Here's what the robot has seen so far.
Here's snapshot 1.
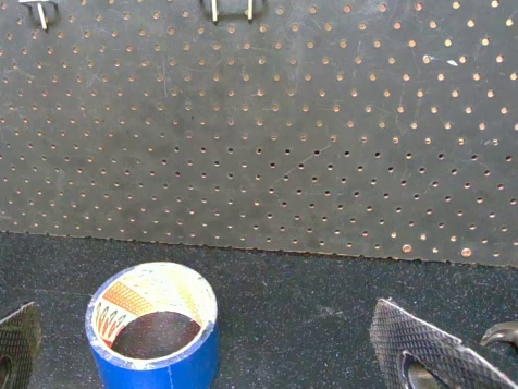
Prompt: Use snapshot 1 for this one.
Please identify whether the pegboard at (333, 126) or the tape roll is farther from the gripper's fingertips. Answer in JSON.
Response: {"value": "pegboard"}

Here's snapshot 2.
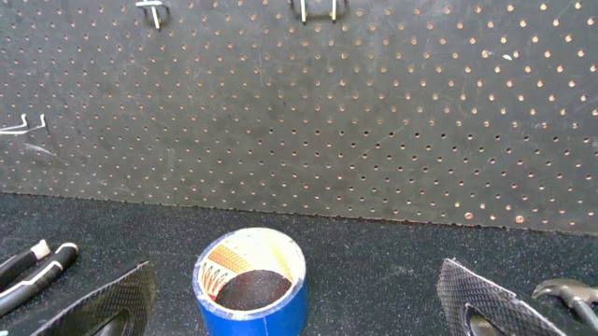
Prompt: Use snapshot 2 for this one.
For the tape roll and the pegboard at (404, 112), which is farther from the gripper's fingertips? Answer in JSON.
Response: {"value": "pegboard"}

